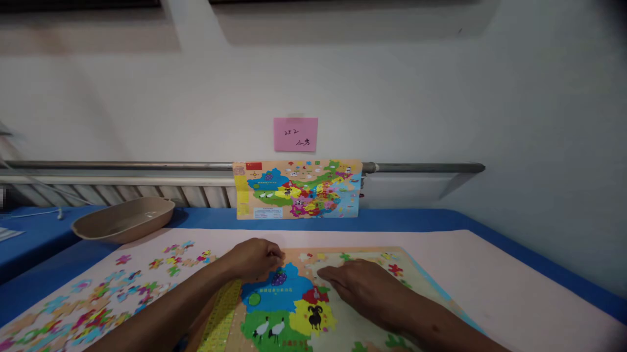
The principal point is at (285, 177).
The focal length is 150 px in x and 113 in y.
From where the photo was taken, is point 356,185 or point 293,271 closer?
point 293,271

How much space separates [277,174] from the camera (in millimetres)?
516

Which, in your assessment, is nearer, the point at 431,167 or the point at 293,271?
the point at 293,271

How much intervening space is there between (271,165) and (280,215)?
23.3cm

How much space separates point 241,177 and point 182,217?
30.9 centimetres

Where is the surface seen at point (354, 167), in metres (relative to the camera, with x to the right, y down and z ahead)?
(0.225, -0.045, 0.502)

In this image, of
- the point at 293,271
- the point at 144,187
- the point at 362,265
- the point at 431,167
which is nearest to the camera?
the point at 362,265

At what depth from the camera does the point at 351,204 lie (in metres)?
0.538

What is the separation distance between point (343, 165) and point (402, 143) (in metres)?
1.593

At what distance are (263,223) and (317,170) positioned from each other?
1.010 ft

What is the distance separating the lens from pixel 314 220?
54.3cm

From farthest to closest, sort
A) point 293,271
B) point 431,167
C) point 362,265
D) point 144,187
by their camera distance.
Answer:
point 144,187 > point 431,167 > point 293,271 > point 362,265

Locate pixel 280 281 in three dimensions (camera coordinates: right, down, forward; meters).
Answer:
(-0.010, 0.288, 0.322)

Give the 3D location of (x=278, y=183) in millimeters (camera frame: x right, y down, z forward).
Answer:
(-23, 29, 526)

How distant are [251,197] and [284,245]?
22.9 cm

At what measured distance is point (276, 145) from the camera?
537 millimetres

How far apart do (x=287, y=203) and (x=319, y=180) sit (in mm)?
152

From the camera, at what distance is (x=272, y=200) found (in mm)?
534

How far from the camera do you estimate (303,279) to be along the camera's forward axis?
1.067ft

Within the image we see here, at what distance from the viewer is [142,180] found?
57.4cm

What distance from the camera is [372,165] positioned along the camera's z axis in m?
0.505

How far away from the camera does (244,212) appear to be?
0.546 m
